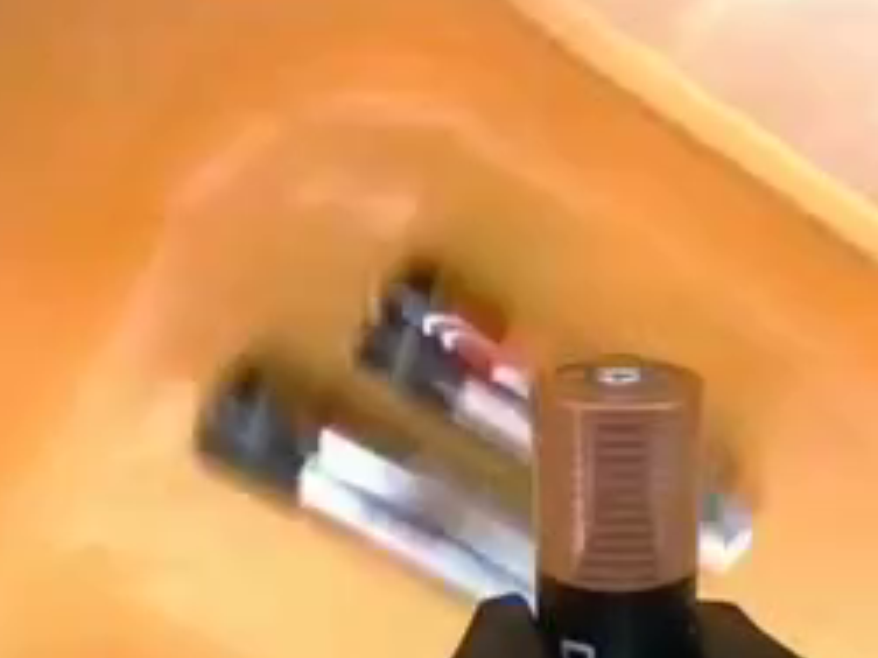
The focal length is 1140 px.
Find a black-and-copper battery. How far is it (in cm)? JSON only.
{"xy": [627, 645], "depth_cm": 9.1}
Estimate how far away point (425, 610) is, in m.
0.148
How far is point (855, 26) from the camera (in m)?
0.124
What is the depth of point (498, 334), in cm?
13.6
